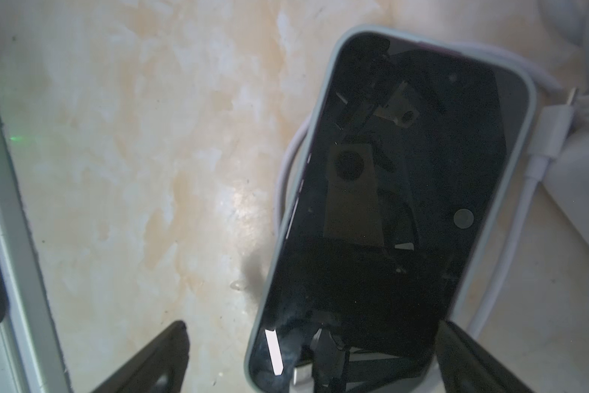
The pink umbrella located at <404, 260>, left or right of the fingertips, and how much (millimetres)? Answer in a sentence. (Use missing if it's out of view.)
missing

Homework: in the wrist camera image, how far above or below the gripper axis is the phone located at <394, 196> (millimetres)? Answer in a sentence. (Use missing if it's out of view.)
Aligning the fingers with the phone located at <394, 196>, as seen in the wrist camera, takes a vertical move of 38mm up.

